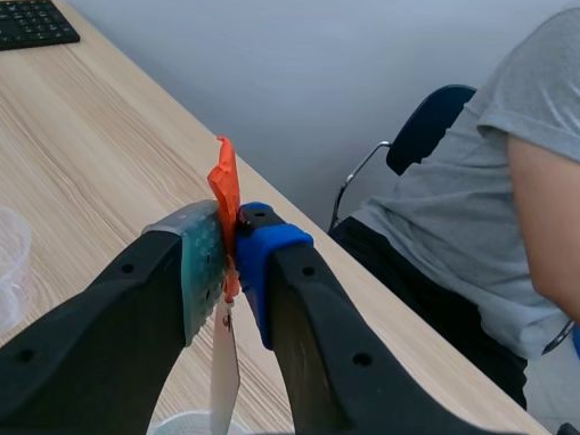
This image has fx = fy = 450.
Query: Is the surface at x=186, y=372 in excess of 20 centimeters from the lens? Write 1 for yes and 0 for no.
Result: 1
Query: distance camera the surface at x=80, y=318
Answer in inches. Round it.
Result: 3 inches
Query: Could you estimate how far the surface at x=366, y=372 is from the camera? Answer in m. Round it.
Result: 0.06 meters
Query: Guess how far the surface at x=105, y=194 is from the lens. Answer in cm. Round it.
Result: 51 centimeters
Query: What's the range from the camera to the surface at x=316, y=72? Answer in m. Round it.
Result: 0.91 meters
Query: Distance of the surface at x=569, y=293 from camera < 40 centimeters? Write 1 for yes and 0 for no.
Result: 0
